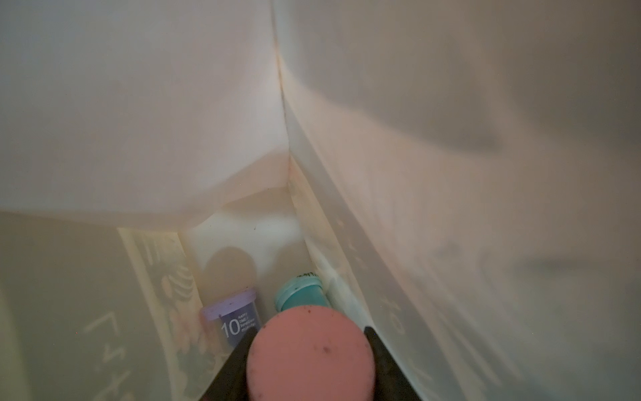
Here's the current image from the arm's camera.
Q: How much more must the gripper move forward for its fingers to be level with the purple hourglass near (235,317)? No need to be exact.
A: 2 in
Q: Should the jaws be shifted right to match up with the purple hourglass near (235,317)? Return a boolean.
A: False
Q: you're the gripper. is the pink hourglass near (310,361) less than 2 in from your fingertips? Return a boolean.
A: True
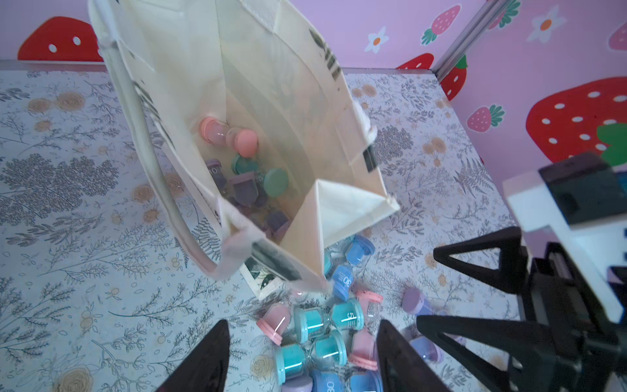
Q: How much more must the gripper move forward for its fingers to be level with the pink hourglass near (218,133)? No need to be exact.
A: 13 in
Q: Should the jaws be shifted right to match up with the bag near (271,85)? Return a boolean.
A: False
